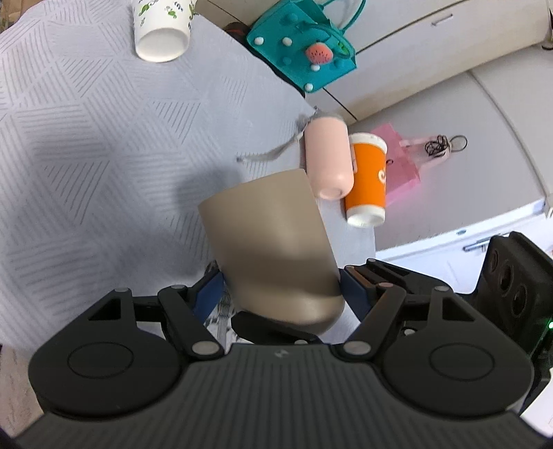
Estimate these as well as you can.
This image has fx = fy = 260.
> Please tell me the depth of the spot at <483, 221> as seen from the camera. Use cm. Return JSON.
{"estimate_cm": 64.2}
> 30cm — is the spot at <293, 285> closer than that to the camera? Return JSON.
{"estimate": true}
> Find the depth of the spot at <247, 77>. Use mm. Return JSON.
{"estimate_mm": 300}
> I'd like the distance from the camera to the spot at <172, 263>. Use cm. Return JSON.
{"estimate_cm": 17.0}
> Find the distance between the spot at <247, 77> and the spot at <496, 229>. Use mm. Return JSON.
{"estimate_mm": 907}
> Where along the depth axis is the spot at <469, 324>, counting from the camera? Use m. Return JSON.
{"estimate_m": 0.058}
